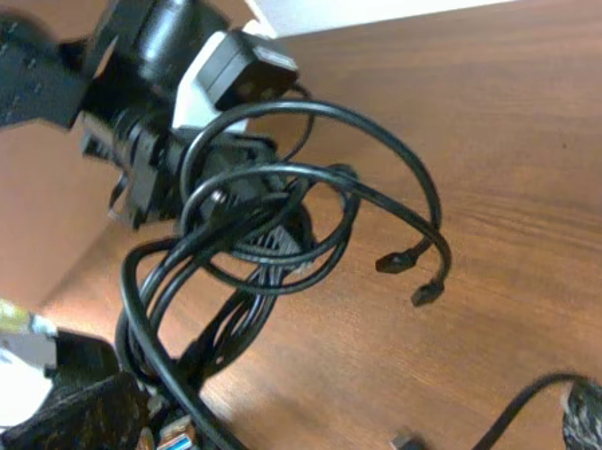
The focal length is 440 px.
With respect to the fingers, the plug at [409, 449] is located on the right.
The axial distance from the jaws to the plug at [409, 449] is 17.8 centimetres.
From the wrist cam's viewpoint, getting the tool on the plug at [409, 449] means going down.
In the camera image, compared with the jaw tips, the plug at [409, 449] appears lower.
